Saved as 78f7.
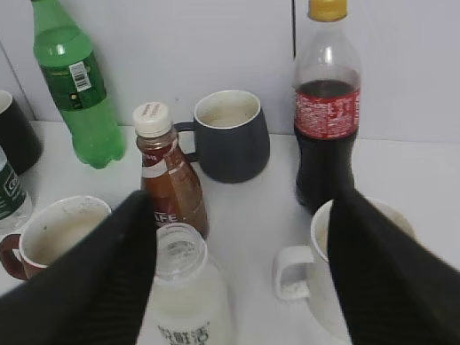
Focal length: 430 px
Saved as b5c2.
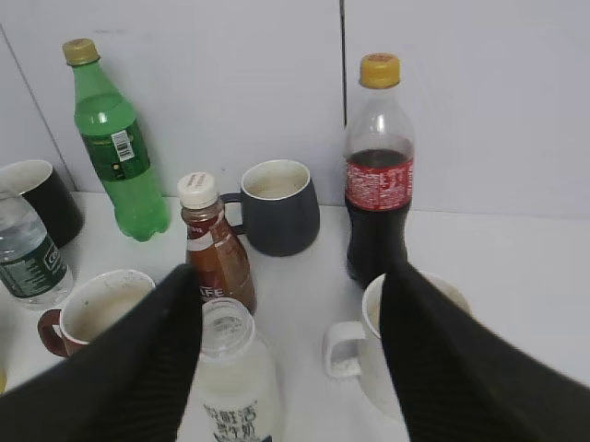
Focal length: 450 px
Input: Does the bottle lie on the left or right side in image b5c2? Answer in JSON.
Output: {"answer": "left"}
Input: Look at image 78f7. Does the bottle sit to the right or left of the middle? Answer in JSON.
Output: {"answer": "left"}
